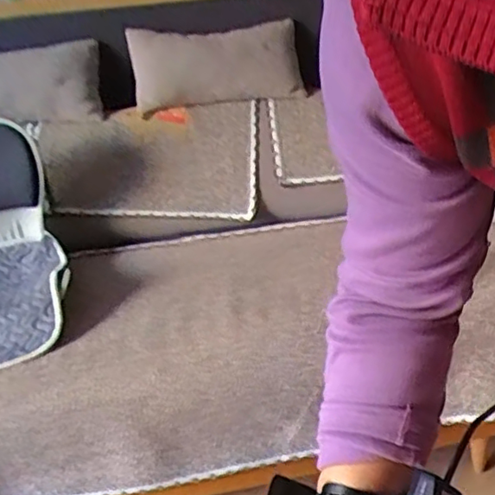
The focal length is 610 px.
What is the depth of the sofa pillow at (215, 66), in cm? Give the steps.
Edges: (133, 73), (297, 54)
Physical size ~ 38.0 cm
Size in pixels = sqrt((297 - 133)**2 + (73 - 54)**2) = 165 px
Depth = focal length * physical size / size in pixels = 610 * 38.0 / 165 = 140.5 cm
